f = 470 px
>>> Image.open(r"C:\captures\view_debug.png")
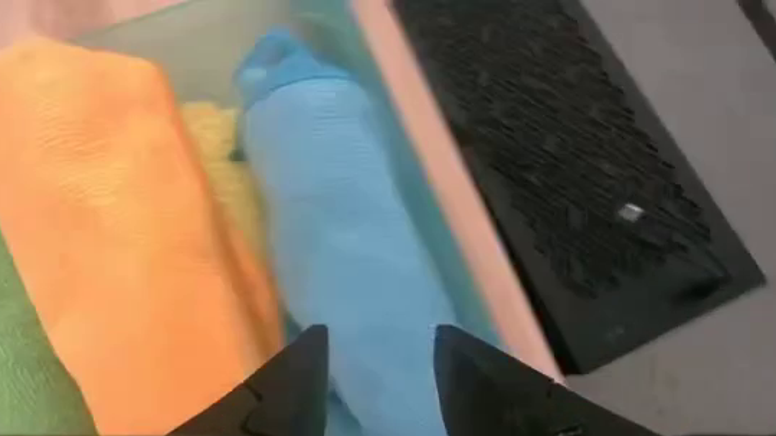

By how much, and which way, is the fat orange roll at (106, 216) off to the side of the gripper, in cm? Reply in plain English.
8 cm left, roughly.

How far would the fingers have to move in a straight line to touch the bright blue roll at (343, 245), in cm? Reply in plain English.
Close to 5 cm.

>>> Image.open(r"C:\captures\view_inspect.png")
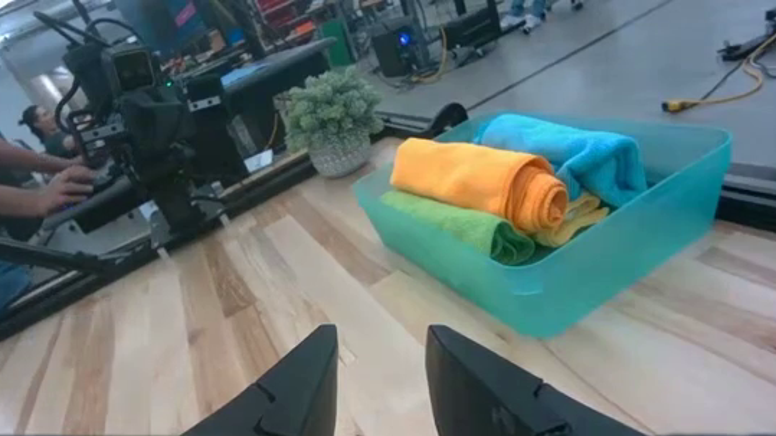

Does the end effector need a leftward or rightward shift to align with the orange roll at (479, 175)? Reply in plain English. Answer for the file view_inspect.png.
It's right for the orange roll at (479, 175).

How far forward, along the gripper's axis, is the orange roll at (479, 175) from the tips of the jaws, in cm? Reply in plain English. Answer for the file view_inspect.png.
About 28 cm, forward only.

